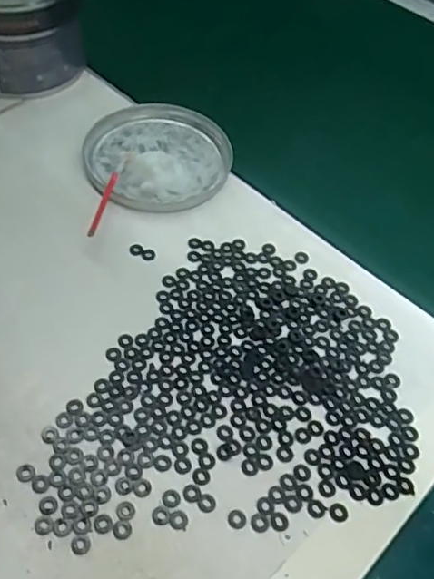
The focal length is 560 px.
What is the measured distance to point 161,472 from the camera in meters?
0.332

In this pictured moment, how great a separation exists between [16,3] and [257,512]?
428mm

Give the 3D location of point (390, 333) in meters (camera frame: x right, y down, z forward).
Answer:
(0.124, 0.032, 0.416)

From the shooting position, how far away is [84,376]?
14.32 inches

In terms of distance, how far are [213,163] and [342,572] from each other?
1.113ft

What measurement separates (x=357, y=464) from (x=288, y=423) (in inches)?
1.87

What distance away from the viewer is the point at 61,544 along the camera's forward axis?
0.979 feet

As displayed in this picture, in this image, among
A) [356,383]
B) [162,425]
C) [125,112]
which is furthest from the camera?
[125,112]

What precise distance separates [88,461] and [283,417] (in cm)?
12.8

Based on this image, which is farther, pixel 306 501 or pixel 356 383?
pixel 356 383

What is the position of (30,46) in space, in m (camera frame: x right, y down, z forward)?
(-0.165, -0.214, 0.480)

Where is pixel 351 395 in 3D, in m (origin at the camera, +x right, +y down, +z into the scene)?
(0.089, 0.071, 0.382)

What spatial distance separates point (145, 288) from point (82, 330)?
57mm

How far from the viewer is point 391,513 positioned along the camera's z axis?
1.109 ft

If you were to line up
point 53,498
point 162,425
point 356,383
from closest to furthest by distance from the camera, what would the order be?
point 53,498, point 162,425, point 356,383

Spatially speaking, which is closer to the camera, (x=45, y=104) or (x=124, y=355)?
(x=124, y=355)

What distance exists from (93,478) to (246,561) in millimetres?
98

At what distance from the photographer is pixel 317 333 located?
16.06 inches

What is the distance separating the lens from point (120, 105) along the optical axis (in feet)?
1.724

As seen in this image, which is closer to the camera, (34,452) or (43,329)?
(34,452)

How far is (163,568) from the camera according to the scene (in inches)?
11.87

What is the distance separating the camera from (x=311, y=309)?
0.420m

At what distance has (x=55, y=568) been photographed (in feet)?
0.953
